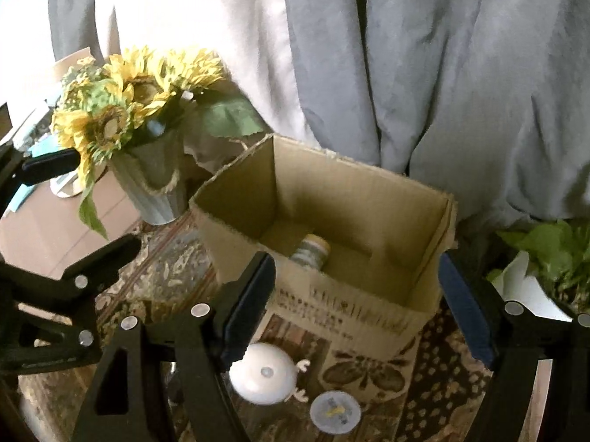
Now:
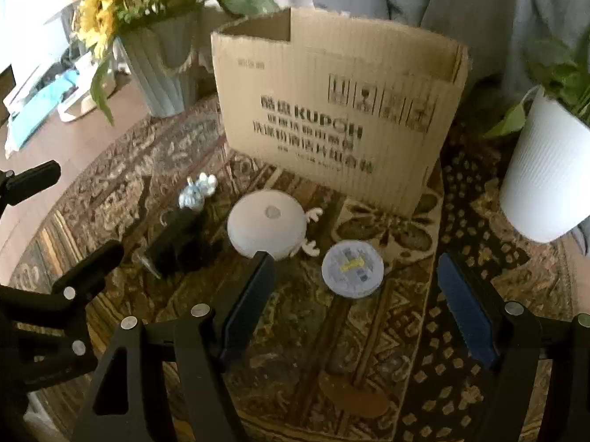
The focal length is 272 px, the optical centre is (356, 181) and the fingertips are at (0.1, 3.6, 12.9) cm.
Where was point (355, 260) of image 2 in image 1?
[337, 408]
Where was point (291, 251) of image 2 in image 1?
[284, 398]
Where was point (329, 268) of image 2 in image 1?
[316, 415]
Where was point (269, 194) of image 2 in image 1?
[263, 350]
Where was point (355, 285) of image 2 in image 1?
[337, 427]
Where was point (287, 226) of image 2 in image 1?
[280, 381]
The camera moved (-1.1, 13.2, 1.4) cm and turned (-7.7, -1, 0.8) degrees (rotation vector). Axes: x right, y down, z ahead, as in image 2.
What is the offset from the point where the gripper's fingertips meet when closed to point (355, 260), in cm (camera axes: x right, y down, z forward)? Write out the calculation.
Same point in image 1: (337, 408)
Lens distortion: too large to triangulate
Depth by eye ≈ 21.4 cm
Right of the camera ≈ -0.1 cm
Down from the camera ≈ 6.4 cm
From the fingertips = (right, down, depth) − fingertips = (-0.1, 6.4, 21.4) − (0.1, 3.6, 12.9) = (-0.2, 2.8, 8.5) cm
Between the fingers? no
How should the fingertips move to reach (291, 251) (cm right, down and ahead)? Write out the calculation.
Same point in image 1: (284, 398)
Lens distortion: too large to triangulate
Depth by eye ≈ 21.6 cm
Right of the camera ≈ -5.4 cm
Down from the camera ≈ 5.8 cm
From the fingertips = (right, down, depth) − fingertips = (-5.4, 5.8, 21.6) − (0.1, 3.6, 12.9) = (-5.5, 2.2, 8.7) cm
Between the fingers? no
